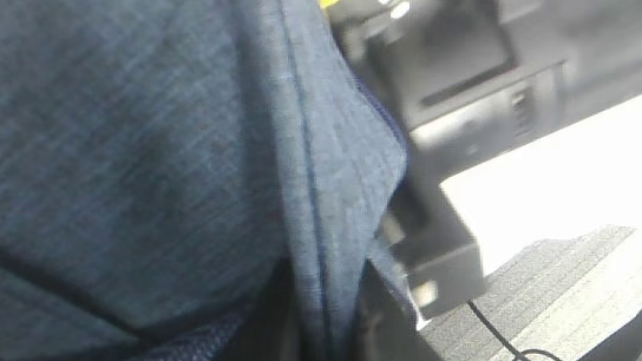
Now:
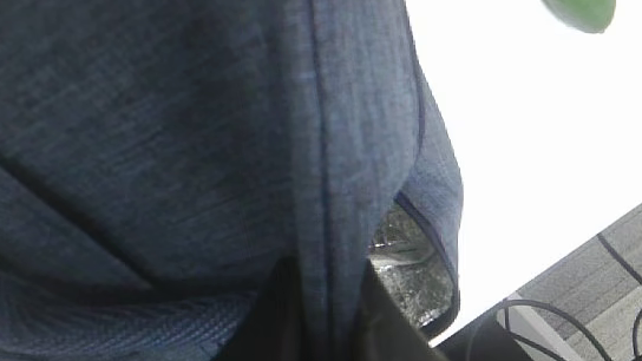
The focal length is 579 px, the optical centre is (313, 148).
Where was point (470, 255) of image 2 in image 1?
hidden
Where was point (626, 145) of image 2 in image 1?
[483, 216]
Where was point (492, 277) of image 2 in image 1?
hidden
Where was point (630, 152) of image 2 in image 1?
[487, 222]
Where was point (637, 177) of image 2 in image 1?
[494, 245]
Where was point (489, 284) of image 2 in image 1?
hidden
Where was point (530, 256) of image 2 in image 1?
hidden
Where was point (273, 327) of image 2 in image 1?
on the gripper
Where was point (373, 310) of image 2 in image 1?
on the gripper
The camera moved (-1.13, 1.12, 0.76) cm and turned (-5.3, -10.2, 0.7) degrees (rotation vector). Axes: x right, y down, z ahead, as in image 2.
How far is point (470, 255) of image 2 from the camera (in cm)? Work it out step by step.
In image 1: hidden, so can't triangulate
Estimated depth ≈ 36.9 cm
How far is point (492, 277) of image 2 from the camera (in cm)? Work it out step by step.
In image 1: hidden, so can't triangulate
Estimated depth ≈ 37.6 cm
